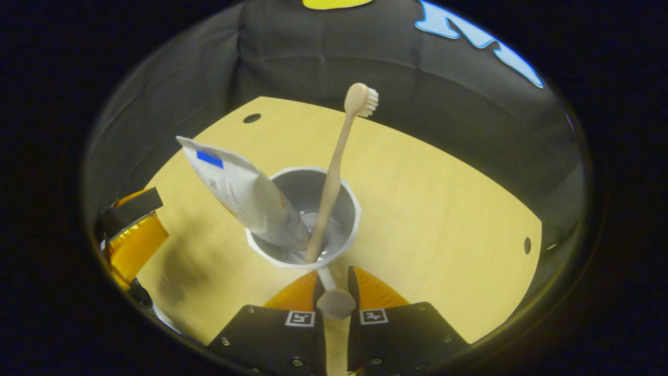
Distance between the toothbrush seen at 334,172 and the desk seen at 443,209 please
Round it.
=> 9 inches
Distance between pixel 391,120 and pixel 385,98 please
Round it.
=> 3 inches
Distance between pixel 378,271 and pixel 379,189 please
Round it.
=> 6 inches
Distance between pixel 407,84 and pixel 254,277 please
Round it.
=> 23 inches
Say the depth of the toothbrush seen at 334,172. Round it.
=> 4 inches
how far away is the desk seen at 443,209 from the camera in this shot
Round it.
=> 10 inches
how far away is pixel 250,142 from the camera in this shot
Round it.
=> 13 inches
